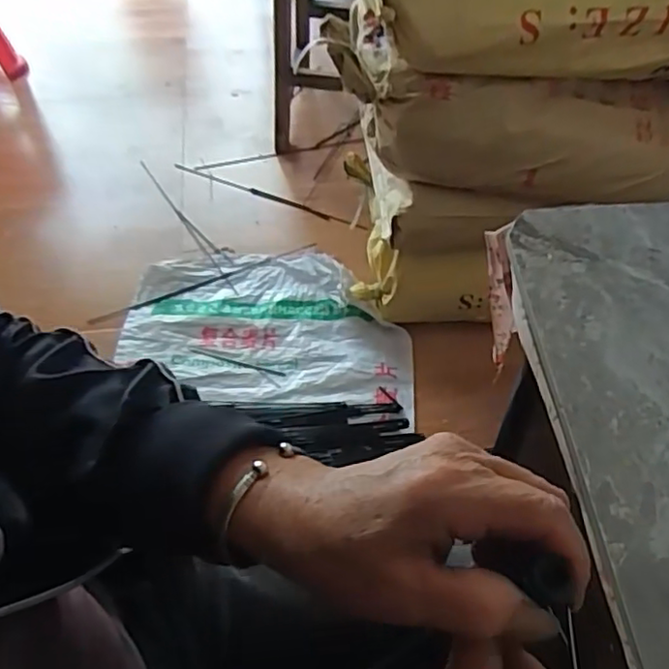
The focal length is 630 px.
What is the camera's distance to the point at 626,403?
39.3 centimetres

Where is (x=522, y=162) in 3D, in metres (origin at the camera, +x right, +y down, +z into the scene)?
(0.353, -0.302, 1.170)

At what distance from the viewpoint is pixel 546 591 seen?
205 mm

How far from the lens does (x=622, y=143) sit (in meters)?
1.176

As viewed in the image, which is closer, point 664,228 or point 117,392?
point 117,392

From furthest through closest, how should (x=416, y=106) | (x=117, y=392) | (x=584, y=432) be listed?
(x=416, y=106), (x=584, y=432), (x=117, y=392)

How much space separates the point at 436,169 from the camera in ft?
3.976

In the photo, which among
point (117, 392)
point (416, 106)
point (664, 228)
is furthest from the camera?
point (416, 106)

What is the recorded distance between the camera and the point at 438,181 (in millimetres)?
1229

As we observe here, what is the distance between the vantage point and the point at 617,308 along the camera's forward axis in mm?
445

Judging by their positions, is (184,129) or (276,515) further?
(184,129)

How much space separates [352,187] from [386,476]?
1.665 meters

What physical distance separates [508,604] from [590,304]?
30.3cm

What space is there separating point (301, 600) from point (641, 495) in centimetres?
28.1

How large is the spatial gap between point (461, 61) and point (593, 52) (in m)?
0.230

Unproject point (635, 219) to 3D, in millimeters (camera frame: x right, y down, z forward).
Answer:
(250, -91, 505)

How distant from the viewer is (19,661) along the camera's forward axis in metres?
0.291

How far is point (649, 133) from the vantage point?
3.894ft

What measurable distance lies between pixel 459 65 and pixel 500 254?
0.656 m

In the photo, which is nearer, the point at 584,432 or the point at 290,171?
the point at 584,432

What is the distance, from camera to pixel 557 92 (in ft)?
3.805

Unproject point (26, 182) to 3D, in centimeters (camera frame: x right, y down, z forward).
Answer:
(-83.6, -39.5, 202.6)

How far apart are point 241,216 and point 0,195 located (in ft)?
2.353
